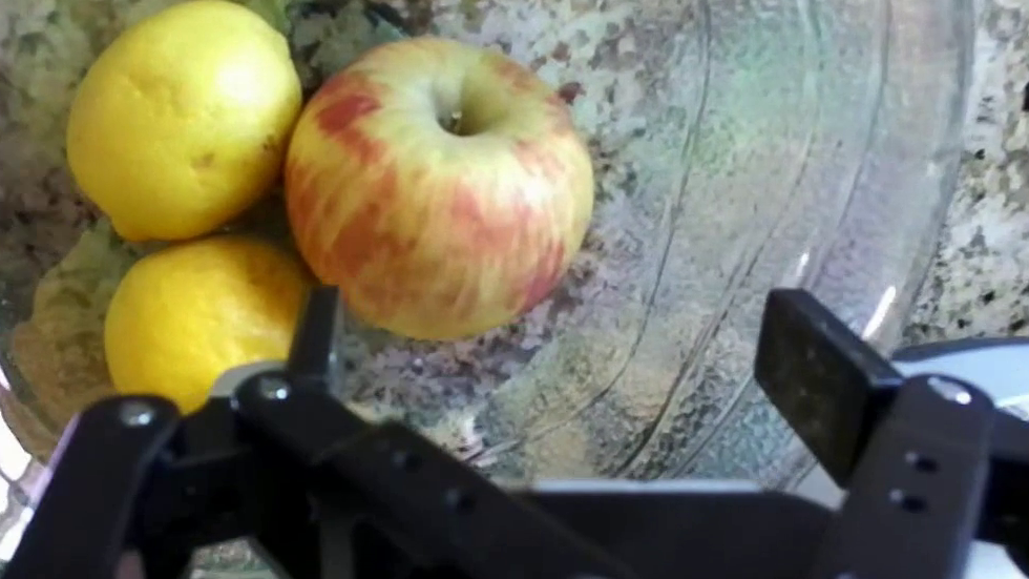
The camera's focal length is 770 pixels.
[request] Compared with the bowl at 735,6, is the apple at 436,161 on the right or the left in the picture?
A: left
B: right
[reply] A
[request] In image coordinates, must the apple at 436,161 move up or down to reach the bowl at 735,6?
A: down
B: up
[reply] B
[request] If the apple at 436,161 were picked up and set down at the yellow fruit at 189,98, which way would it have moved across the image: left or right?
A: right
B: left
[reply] B
